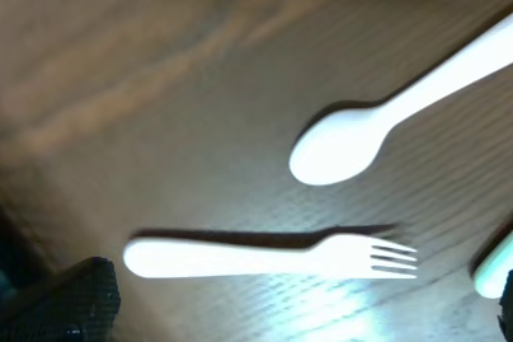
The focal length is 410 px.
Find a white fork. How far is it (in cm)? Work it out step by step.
Location: (273, 257)
Edge pixels: (123, 256), (410, 256)
Size in the image = 410 - 123 = 287 px
Physical size: about 16.3 cm
Distance from the camera = focal length * physical size / size in the image = 410 * 16.3 / 287 = 23.3 cm
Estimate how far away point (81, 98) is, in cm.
22.2
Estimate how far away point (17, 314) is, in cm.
7.0
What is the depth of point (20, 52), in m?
0.218
